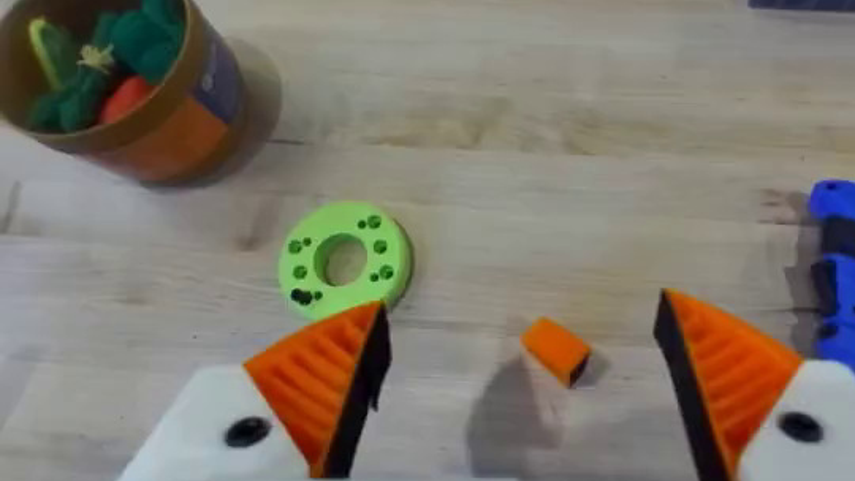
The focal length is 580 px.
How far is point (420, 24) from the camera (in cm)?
47.4
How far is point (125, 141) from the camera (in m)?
0.37
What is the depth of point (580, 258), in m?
0.41
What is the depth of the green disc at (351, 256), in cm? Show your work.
Actual size ≈ 9.2 cm
Edge pixels: (280, 268), (409, 247)
Apparent size = √((409 - 280)² + (268 - 247)²) = 131 px
Distance from the camera = focal length × actual size / apparent size = 580 × 9.2 / 131 = 40.7 cm
